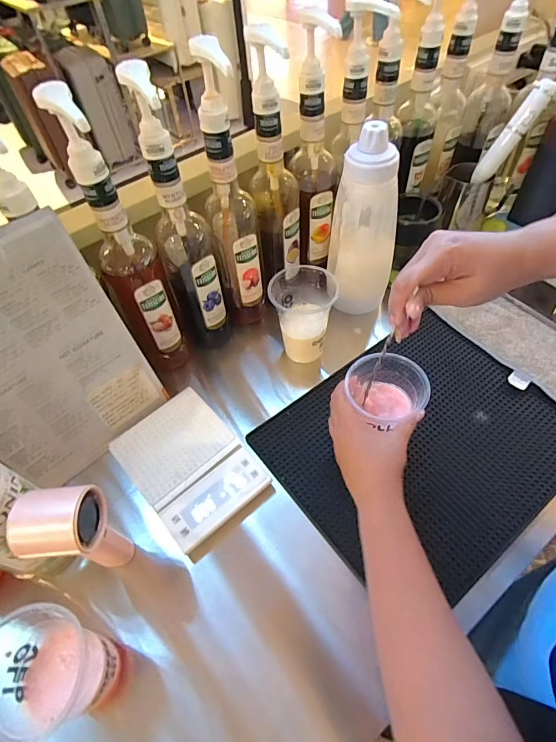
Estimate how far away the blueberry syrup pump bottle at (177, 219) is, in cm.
50.6
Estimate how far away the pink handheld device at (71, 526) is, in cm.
40.3
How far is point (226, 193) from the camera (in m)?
0.495
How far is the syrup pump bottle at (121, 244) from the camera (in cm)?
48.3
